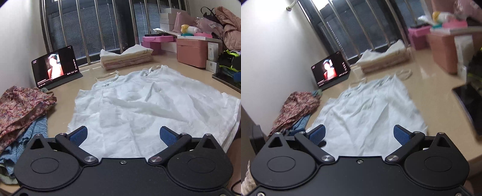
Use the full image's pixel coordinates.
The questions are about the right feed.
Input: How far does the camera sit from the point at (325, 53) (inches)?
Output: Around 39.5 inches
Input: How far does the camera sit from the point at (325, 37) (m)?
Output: Around 0.894 metres
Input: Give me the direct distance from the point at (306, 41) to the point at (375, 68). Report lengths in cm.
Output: Around 74.3 centimetres
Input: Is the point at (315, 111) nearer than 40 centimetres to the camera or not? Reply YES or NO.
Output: NO
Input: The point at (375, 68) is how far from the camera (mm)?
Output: Around 590 millimetres
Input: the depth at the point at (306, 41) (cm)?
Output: Around 86.7 centimetres
